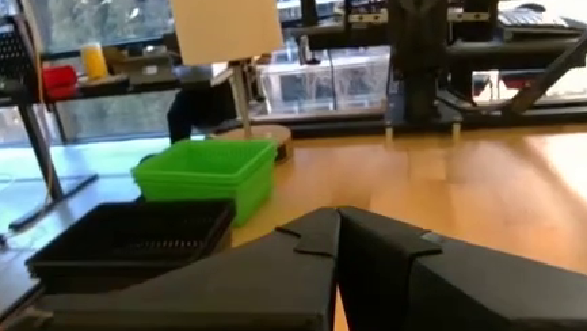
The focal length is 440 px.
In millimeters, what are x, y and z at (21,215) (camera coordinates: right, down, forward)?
(-1770, 320, 2856)

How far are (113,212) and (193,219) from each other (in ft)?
0.286

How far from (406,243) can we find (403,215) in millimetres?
441

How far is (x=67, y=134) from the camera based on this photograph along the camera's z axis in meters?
4.382

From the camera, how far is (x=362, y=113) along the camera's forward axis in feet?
2.794

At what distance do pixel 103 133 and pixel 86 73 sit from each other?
176.0 centimetres

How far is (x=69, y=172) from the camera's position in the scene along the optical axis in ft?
11.610

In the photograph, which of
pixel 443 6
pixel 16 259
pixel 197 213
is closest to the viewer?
pixel 197 213

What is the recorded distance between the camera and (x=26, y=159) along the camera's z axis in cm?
401.9

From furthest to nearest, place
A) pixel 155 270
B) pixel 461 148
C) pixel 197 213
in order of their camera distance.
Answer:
1. pixel 461 148
2. pixel 197 213
3. pixel 155 270

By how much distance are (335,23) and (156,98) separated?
119.52 inches

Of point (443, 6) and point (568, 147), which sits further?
point (568, 147)

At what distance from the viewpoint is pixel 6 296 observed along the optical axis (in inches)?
78.57

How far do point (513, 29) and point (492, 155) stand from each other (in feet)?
2.000

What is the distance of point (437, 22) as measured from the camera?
1.698 feet

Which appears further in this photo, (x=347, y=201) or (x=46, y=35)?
(x=46, y=35)

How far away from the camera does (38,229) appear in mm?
2629

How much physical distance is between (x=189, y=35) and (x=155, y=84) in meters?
1.626

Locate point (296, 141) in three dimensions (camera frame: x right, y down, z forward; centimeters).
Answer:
(0.5, -4.4, 80.6)

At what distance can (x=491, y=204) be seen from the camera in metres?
0.495

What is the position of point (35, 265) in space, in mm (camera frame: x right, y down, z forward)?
(-213, 82, 364)

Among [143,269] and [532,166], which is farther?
[532,166]

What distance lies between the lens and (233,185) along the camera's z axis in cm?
48.2
